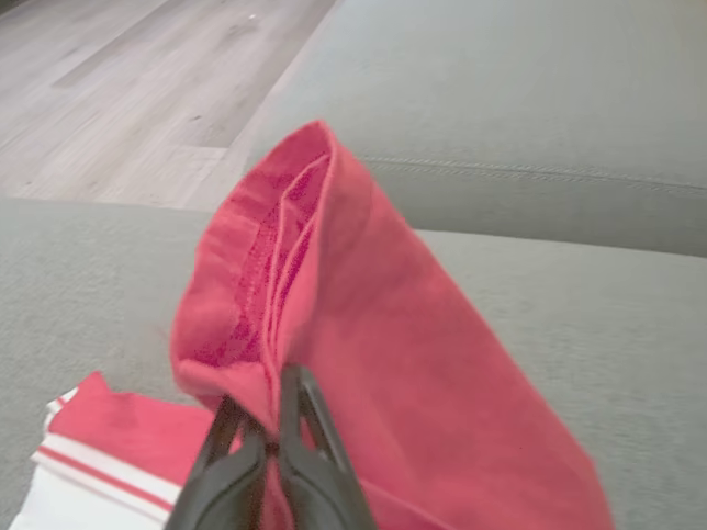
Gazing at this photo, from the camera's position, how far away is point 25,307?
1.062 feet

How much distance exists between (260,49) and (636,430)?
1767mm

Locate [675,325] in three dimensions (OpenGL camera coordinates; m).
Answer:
(0.176, -0.035, -0.324)

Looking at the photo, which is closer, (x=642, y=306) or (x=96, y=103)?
(x=642, y=306)

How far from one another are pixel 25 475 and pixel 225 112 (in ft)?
4.402

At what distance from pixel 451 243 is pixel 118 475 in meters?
0.273

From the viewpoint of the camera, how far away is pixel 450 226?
22.07 inches

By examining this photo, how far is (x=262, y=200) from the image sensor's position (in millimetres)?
132

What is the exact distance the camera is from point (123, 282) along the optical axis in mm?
346

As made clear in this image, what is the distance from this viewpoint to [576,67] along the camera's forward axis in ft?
2.104

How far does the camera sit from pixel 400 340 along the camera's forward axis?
0.135 meters

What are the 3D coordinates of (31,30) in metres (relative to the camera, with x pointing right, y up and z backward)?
(-1.297, 0.958, -2.125)

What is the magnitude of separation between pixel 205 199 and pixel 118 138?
419 mm

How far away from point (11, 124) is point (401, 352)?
5.581 feet

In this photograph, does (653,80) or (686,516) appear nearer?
(686,516)

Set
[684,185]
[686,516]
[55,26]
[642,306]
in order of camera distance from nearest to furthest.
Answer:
[686,516] → [642,306] → [684,185] → [55,26]

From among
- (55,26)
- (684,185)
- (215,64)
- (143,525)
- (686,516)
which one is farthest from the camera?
(55,26)

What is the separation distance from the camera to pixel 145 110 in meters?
1.490

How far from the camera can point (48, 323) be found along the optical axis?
313 mm

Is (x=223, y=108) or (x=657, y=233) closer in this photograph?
(x=657, y=233)

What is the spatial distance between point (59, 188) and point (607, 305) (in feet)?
3.904

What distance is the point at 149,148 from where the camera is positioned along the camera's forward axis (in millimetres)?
1316

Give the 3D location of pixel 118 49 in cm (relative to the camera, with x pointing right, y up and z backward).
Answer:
(-82.2, 75.4, -188.6)
